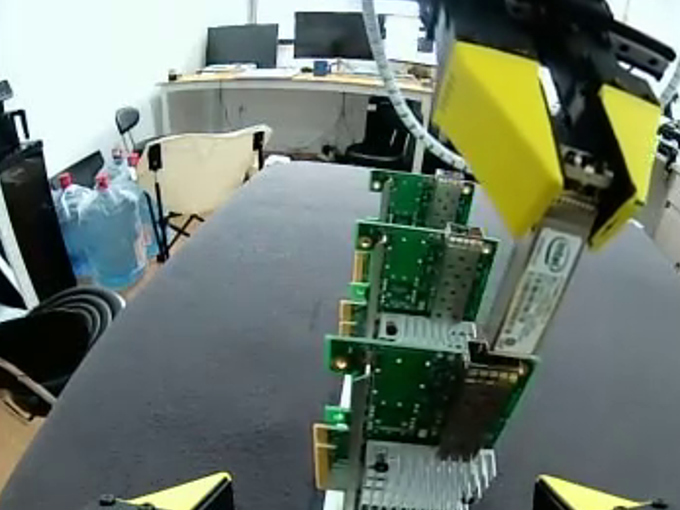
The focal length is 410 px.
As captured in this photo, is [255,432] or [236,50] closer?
[255,432]

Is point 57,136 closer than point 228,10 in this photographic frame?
Yes

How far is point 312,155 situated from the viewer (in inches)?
125.21

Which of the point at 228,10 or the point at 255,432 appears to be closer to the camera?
the point at 255,432

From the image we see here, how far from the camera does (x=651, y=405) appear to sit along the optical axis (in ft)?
0.882

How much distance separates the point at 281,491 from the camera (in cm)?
21.5

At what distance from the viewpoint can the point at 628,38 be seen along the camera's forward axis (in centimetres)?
13.5

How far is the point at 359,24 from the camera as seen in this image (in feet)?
8.152

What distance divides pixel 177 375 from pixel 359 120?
2.892 metres

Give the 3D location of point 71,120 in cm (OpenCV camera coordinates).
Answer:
(-149.3, -81.5, 186.7)

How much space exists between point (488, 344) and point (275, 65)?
10.340 ft

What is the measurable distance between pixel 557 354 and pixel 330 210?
339 mm

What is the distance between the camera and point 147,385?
0.280m

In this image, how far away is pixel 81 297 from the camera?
0.760 meters

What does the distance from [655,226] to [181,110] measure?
3178 millimetres

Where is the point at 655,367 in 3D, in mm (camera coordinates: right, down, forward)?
(311, 98, 309)

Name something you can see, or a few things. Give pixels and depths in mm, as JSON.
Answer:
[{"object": "module", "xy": [535, 293], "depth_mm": 99}]

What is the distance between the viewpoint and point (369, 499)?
14.7 centimetres
